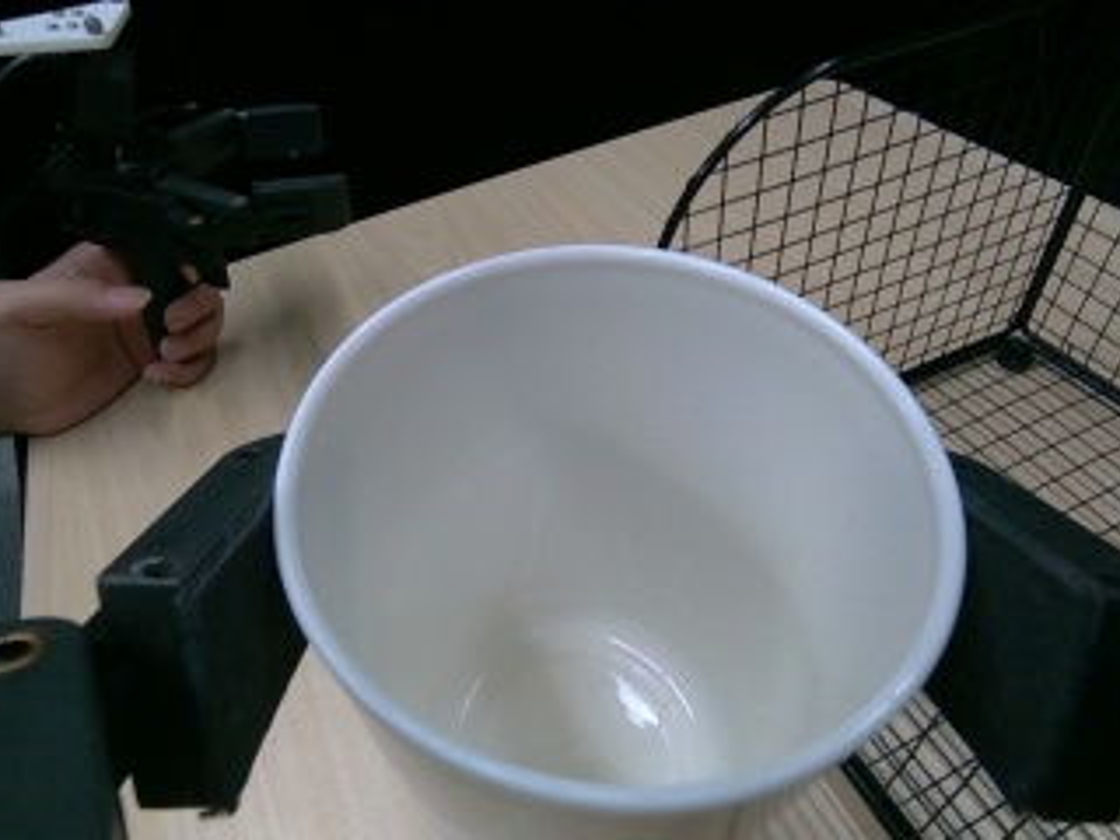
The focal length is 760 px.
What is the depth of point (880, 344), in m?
0.377
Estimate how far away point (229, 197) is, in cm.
31.9
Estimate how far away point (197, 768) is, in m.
0.067
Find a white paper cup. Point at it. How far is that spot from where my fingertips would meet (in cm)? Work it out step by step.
Where the fingertips would meet: pixel (576, 478), depth ≈ 11.2 cm
White paper cup: pixel (617, 540), depth ≈ 12.6 cm
Forward = object depth - fingertip depth = 12.6 - 11.2 = 1.4 cm
Right of the fingertips ≈ 0.8 cm
Down from the fingertips ≈ 1.1 cm
Distance = √(forward² + right² + down²) = √(1.4² + 0.8² + 1.1²) = 2.0 cm
